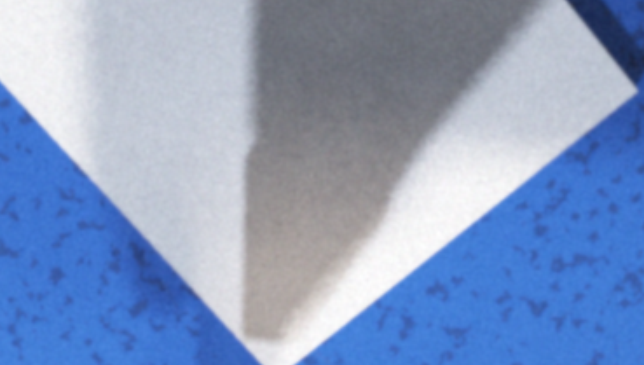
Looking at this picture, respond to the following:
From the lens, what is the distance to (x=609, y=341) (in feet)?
0.523

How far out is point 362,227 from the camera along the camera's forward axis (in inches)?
6.17

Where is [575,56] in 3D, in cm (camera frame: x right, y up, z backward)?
(3.4, 1.7, -14.7)

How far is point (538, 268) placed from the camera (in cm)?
15.8

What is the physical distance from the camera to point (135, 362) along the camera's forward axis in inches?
6.67

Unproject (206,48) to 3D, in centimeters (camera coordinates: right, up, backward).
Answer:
(-1.5, 1.8, -15.4)

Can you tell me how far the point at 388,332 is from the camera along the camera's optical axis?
0.536ft

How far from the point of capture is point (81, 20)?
15.5 cm

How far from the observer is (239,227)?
159mm

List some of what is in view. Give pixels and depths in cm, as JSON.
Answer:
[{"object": "tile", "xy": [295, 53], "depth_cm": 15.2}]

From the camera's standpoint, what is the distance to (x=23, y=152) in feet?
0.538
